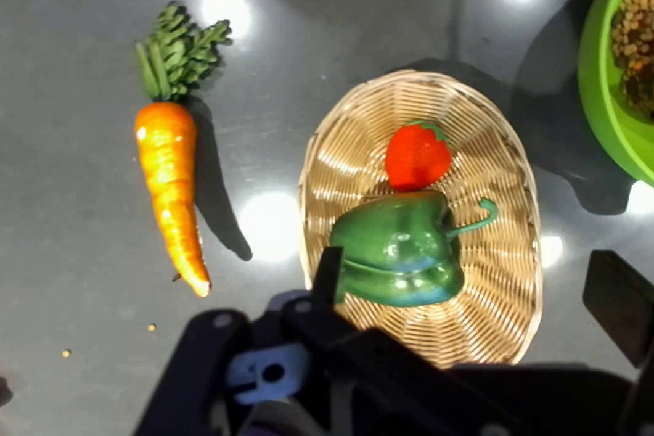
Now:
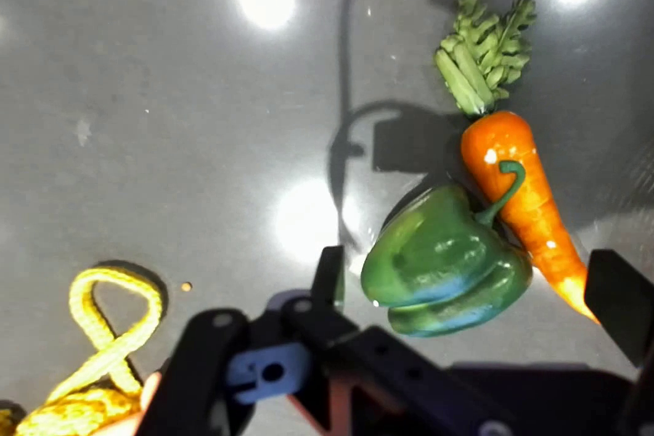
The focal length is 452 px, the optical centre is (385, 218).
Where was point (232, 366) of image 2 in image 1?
on the gripper
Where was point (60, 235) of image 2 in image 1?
out of view
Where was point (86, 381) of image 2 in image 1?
out of view
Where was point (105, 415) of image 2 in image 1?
out of view
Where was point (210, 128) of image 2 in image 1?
out of view
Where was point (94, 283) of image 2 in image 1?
out of view
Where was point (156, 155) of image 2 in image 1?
out of view
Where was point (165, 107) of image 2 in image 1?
out of view
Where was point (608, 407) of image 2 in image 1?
on the gripper
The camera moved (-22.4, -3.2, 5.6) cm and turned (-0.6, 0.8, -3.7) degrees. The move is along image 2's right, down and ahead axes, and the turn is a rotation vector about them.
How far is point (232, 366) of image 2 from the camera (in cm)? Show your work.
In image 1: it moves with the camera, so can't triangulate
Depth ~ 9.7 cm
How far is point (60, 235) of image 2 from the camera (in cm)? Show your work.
In image 1: out of view, so can't triangulate
Depth ~ 30.9 cm
